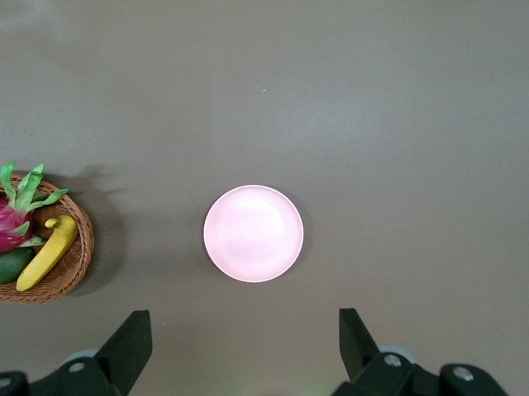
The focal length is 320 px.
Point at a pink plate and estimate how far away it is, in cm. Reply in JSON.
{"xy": [254, 226], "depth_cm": 64.9}
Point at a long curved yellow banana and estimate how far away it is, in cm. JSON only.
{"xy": [63, 224], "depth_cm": 58.6}
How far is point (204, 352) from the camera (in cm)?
69.3
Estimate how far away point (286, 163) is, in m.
0.64
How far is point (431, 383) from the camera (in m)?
0.10
